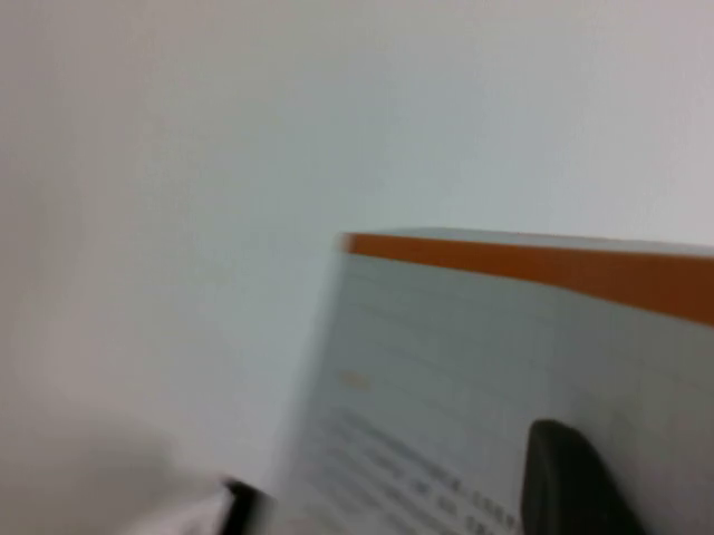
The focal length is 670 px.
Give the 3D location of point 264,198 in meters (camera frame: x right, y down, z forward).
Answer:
(-0.056, -0.052, 0.454)

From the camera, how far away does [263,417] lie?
47.9 centimetres

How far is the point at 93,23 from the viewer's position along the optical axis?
1.457 ft

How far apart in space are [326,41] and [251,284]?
16.8 cm

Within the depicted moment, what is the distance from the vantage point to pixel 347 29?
0.433m

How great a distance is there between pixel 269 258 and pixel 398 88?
0.463 ft

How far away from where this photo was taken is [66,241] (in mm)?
469

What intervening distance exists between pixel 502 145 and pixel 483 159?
0.049 ft

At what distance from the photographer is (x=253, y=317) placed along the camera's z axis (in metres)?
0.467

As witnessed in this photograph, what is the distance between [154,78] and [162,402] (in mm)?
223

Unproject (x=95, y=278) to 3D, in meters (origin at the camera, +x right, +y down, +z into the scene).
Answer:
(-0.176, 0.002, 0.472)

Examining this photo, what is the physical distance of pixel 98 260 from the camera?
47.0 centimetres

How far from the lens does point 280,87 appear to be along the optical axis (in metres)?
0.442

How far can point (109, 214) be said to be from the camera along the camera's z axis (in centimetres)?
46.4

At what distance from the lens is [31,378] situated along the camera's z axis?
1.590 ft

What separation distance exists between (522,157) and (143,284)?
270mm

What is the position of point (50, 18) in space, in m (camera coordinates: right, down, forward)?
(-0.195, -0.169, 0.446)

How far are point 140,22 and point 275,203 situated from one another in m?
0.145
